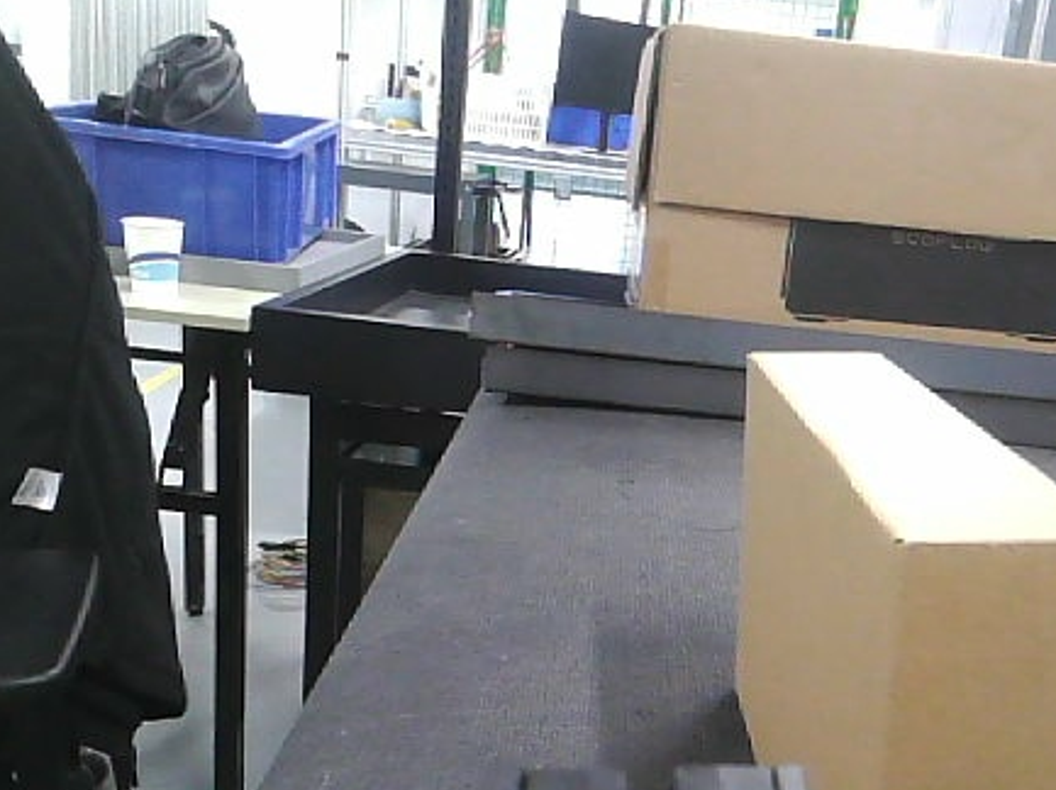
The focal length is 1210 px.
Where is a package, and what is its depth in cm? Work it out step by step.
Position in the image: (942, 196)
Opposite edges: (924, 336), (953, 54)
Apparent size = sqrt((953 - 924)**2 + (336 - 54)**2) = 283 px
Actual size ~ 21.4 cm
Distance from the camera = focal length * actual size / apparent size = 1210 * 21.4 / 283 = 91.5 cm
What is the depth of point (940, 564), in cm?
26.8
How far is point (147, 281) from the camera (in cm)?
146.7
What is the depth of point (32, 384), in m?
0.921
